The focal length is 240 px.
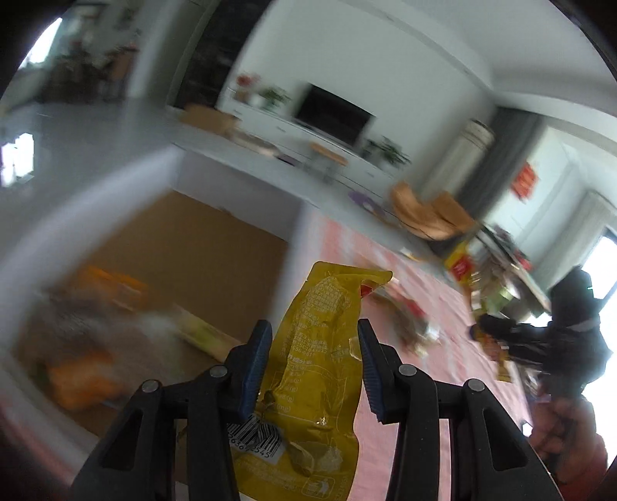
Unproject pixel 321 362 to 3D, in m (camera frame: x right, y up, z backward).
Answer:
(0.004, -0.046, -0.105)

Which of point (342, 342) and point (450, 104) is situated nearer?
point (342, 342)

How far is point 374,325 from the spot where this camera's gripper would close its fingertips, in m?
0.324

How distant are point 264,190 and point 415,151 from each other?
109.71 inches

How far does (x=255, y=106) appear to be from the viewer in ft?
7.628

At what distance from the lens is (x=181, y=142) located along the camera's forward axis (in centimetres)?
180.6

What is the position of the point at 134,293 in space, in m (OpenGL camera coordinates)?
(-0.223, -0.037, -0.237)

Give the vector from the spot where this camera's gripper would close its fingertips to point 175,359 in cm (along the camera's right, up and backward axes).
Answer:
(-14.4, -6.6, -7.7)

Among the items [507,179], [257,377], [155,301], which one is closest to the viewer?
[257,377]

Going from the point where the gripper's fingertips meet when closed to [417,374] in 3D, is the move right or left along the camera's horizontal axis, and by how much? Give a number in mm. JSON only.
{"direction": "right", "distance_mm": 40}

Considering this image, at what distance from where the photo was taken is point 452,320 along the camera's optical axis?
1.925 ft

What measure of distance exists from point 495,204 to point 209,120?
10.479 feet

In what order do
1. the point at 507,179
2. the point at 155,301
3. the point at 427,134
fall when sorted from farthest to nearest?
the point at 427,134 → the point at 507,179 → the point at 155,301

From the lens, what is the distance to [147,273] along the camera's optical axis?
0.882 feet

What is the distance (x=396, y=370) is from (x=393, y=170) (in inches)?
116.36

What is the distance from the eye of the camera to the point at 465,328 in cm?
59.0

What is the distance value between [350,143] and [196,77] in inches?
85.57

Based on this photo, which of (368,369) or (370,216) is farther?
(370,216)

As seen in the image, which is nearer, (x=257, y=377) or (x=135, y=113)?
(x=257, y=377)

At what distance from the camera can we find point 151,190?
1.129ft

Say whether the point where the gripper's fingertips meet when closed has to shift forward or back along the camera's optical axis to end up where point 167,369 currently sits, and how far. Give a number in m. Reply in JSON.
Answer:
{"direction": "forward", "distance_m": 0.064}

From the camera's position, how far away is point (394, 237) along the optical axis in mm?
2263

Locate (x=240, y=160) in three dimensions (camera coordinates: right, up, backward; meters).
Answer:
(-0.658, 0.966, -1.988)

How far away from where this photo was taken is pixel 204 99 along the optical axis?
221.1 cm

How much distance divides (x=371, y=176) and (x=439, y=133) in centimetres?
108.5

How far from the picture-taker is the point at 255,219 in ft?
1.342

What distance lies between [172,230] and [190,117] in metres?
2.582
